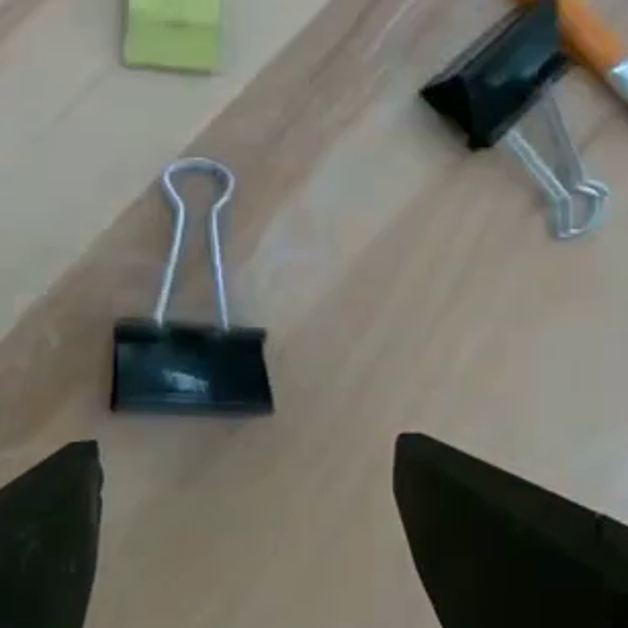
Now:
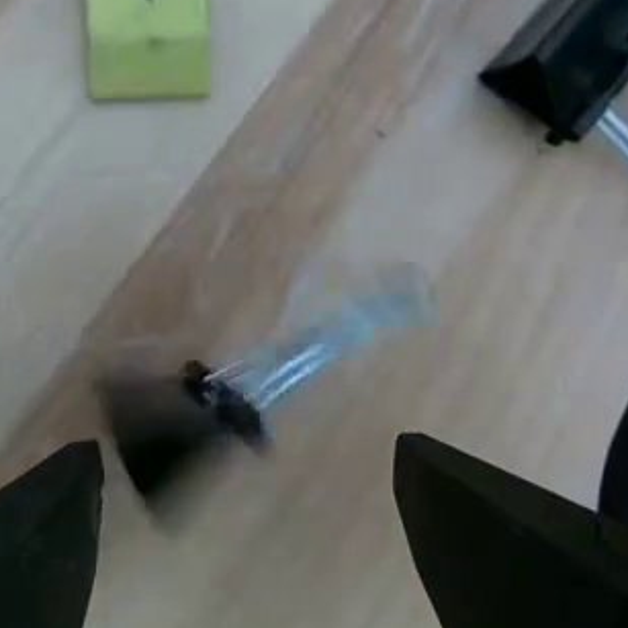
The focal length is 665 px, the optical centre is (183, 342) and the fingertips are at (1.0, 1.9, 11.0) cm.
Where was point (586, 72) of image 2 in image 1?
[498, 94]
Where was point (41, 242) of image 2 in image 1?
[72, 166]
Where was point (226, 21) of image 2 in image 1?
[233, 18]
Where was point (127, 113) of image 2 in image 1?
[148, 78]
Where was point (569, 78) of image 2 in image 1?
[486, 97]
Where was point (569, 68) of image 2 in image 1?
[486, 89]
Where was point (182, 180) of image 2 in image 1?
[187, 134]
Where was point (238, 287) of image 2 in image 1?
[224, 223]
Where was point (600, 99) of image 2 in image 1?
[508, 117]
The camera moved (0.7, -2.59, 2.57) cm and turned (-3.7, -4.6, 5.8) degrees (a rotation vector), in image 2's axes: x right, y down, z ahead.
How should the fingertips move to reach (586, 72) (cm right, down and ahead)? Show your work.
Match in image 1: (498, 94)
Lens distortion: small
Without the rotation = (498, 94) rotated by (3.7, 4.6, -5.8) degrees = (545, -4)
Shift in y = -4 - 72 = -76 px
Pixels from centre = -4 - 342 = -346 px
Depth = (focal length * move down - pixels from centre * move ahead) / shift = (665 * (-2.59) - (-346) * 2.57) / (-76) = (-1722.35 - (-889.22)) / (-76) = -833.13 / (-76) = 11.0 cm
Right of the camera = (x - centre x) * depth / focal length = (586 - 183) * 11.0 / 665 = 6.7 cm
Down from the camera = (y - centre y) * depth / focal length = (72 - 342) * 11.0 / 665 = -4.5 cm
Offset = (right, down, depth) - fingertips = (6.7, -4.5, 11.0) - (1.0, 1.9, 11.0) = (5.7, -6.4, 0.0) cm
Is that point where the fingertips would close? no
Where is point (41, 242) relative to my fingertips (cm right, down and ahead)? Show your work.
Match in image 1: (72, 166)
Lens distortion: small
Without the rotation = (72, 166) rotated by (3.7, 4.6, -5.8) degrees = (105, 131)
Shift in y = 131 - 242 = -111 px
Pixels from centre = 131 - 342 = -211 px
Depth = (focal length * move down - pixels from centre * move ahead) / shift = (665 * (-2.59) - (-211) * 2.57) / (-111) = (-1722.35 - (-542.27)) / (-111) = -1180.08 / (-111) = 10.6 cm
Right of the camera = (x - centre x) * depth / focal length = (41 - 183) * 10.6 / 665 = -2.3 cm
Down from the camera = (y - centre y) * depth / focal length = (242 - 342) * 10.6 / 665 = -1.6 cm
Offset = (right, down, depth) - fingertips = (-2.3, -1.6, 10.6) - (1.0, 1.9, 11.0) = (-3.3, -3.5, -0.4) cm
Is that point where the fingertips would close? no
